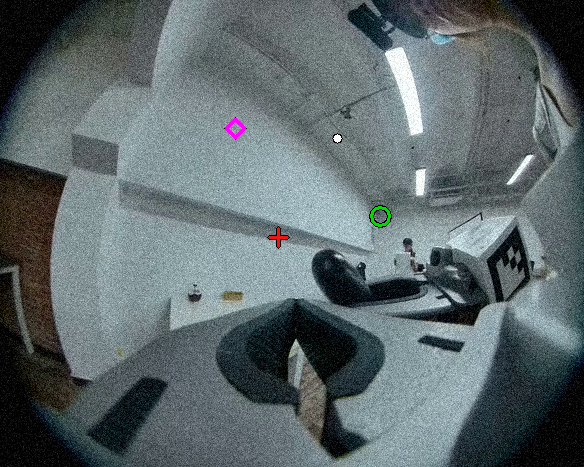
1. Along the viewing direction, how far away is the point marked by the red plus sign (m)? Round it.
Its depth is about 1.6 m.
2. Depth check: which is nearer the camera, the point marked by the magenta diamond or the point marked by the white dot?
Looks like the point marked by the magenta diamond.
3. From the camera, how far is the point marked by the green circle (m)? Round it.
Approximately 4.3 m.
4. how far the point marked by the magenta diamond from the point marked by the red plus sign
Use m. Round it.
~1.3 m
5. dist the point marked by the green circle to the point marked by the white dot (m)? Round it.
Best guess: 3.4 m.
